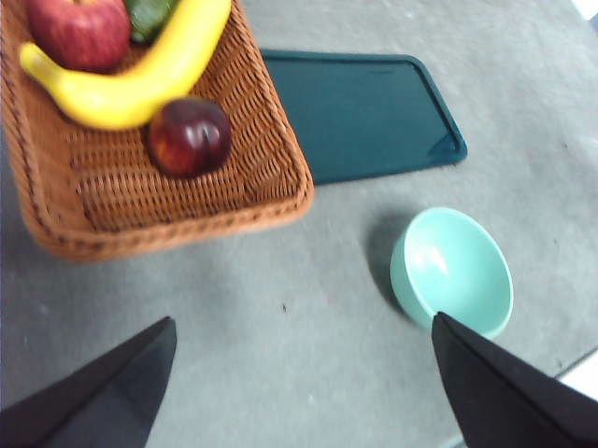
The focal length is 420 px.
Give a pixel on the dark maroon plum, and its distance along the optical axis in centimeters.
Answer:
(190, 135), 30.5 centimeters

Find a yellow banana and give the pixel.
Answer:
[139, 74]

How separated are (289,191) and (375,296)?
0.14 metres

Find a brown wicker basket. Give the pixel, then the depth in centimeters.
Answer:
[177,211], 34.5 centimeters

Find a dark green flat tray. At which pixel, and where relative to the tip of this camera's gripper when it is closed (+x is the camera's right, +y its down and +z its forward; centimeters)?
(360, 112), offset (6.1, -15.9, 36.7)

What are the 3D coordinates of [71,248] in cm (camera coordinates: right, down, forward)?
(-13.7, 1.4, 25.0)

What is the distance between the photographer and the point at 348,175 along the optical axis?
43.5 cm

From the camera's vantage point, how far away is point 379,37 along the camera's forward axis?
1.874 ft

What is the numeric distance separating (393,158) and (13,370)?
0.39 meters

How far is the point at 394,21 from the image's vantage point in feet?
1.98

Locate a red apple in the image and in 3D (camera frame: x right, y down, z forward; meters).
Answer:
(80,30), at (-0.158, -0.136, 0.299)

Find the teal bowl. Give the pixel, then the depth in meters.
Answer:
(451, 270), 0.449 meters

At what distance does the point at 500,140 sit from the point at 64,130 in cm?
52.6

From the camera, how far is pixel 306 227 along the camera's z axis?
1.302 feet

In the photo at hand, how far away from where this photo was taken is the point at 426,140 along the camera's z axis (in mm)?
519

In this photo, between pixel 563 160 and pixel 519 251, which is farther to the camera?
pixel 563 160

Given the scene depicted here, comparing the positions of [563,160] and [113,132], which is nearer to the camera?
[113,132]

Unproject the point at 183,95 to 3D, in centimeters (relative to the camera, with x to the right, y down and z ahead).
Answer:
(-10.0, -10.6, 34.8)

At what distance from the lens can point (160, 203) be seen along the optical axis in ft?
1.12

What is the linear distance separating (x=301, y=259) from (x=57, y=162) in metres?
0.20

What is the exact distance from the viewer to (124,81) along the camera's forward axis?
1.035ft

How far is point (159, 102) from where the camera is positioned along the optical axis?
0.33 metres
